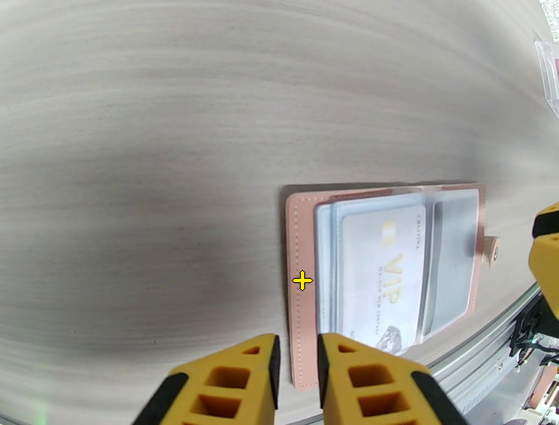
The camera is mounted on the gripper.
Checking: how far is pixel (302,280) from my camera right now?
Roughly 13.1 centimeters from the viewpoint.
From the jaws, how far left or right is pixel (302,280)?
Maybe 0.4 centimeters right.
